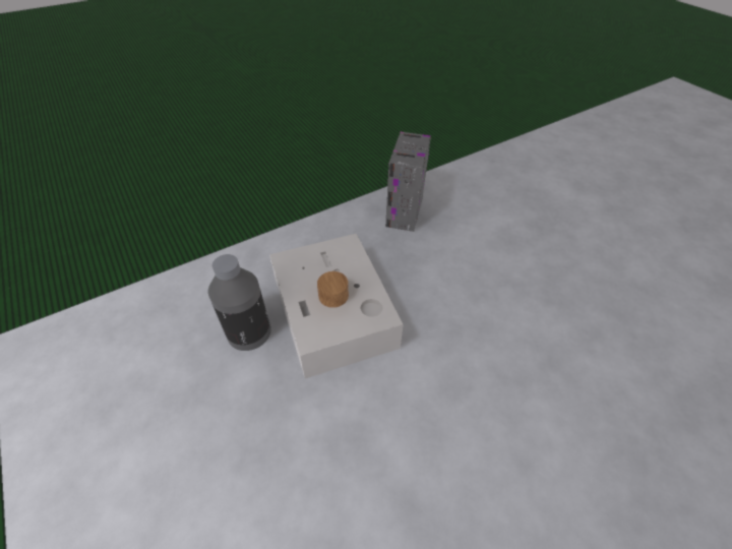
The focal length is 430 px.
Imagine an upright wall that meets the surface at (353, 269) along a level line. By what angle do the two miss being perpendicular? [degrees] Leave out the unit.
0
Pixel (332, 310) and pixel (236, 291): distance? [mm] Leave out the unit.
127
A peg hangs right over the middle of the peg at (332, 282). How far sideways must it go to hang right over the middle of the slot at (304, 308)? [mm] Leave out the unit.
44
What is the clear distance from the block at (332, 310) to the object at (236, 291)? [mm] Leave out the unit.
25
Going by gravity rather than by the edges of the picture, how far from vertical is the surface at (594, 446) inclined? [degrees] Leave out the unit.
90
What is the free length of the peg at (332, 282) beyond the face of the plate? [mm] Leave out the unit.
27
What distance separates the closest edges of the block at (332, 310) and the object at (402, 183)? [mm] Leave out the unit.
94
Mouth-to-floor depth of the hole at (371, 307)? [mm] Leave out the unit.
8
